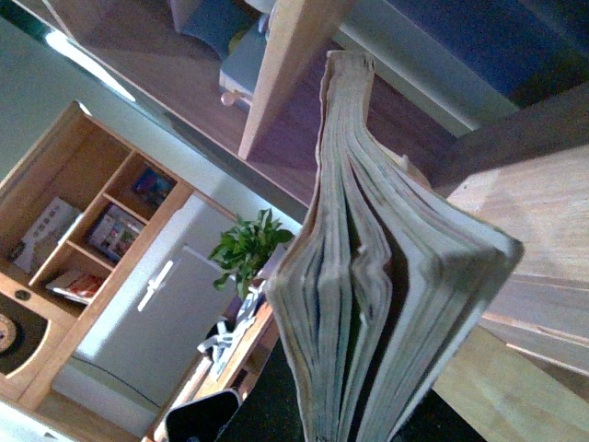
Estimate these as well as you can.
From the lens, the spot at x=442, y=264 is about 62 mm away.
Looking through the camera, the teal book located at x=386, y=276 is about 64 mm away.
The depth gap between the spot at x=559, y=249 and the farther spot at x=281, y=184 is 273 mm.
